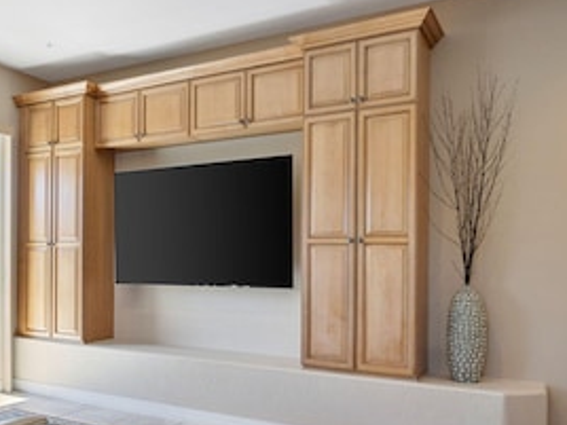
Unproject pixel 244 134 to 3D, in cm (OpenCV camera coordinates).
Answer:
(-33, -57, 451)

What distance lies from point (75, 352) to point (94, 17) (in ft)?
8.65

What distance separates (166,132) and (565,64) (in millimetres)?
2631

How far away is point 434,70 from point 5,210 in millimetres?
3593

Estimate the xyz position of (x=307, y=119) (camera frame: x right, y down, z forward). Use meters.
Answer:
(0.11, -0.61, 4.17)

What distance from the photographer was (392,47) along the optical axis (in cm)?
398

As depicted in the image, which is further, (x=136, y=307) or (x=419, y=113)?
(x=136, y=307)

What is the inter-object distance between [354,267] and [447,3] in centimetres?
185

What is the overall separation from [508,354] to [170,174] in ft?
8.73

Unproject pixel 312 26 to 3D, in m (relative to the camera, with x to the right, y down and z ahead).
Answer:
(0.15, -1.35, 4.61)

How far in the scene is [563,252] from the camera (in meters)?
3.99

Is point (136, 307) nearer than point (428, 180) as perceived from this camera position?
No

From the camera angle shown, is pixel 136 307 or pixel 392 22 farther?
pixel 136 307

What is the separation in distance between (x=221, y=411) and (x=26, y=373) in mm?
1902

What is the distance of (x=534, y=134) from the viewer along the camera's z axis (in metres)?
4.09

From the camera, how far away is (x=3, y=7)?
150 inches

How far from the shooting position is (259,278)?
441 cm

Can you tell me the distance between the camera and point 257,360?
4.34 metres

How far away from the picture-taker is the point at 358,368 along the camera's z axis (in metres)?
3.92

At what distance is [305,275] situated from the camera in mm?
4121

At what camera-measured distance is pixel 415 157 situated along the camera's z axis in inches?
153
